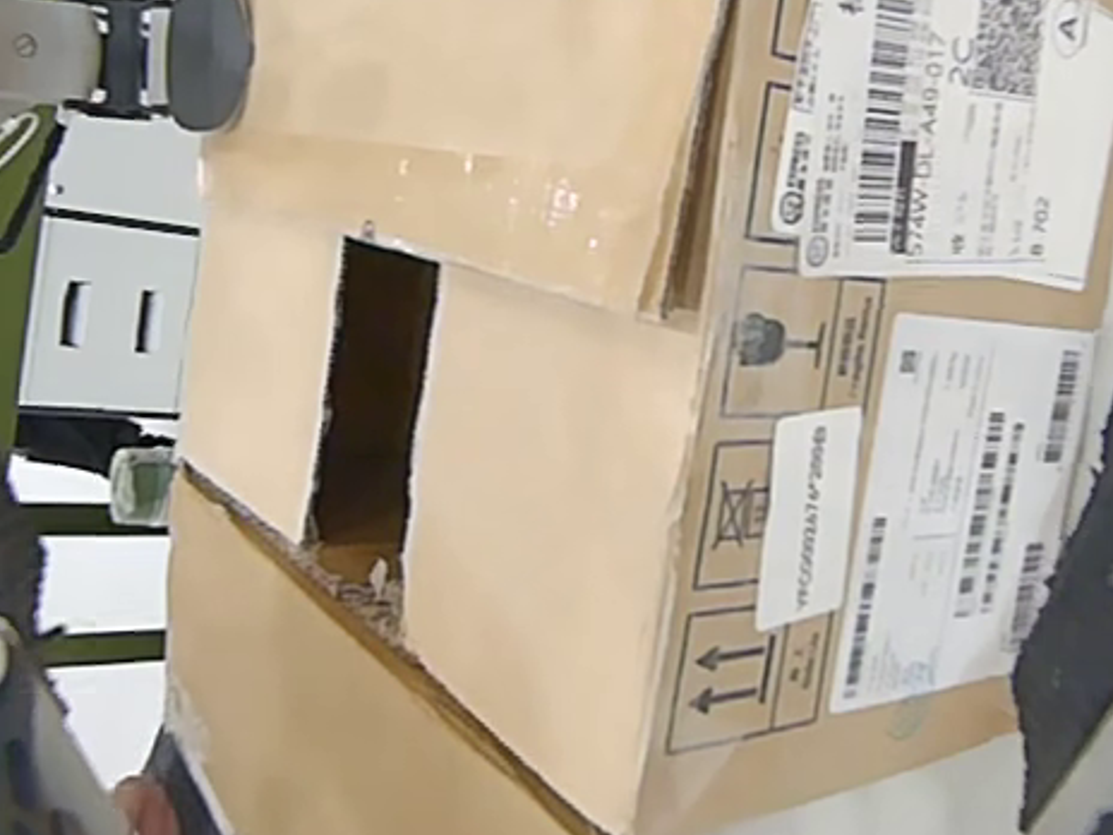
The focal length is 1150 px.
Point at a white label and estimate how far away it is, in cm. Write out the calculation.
Position in the image: (979, 404)
Endpoints: (932, 689), (995, 325)
Span in the image = √((995 − 932)² + (689 − 325)²) = 369 px
True span ≈ 9.9 cm
Distance = focal length × true span ÷ span in the image = 1150 × 9.9 ÷ 369 = 30.9 cm
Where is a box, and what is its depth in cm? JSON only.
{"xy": [670, 166], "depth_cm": 23.7}
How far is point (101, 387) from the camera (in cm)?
192.6
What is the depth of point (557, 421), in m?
0.265
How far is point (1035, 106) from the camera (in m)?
0.286
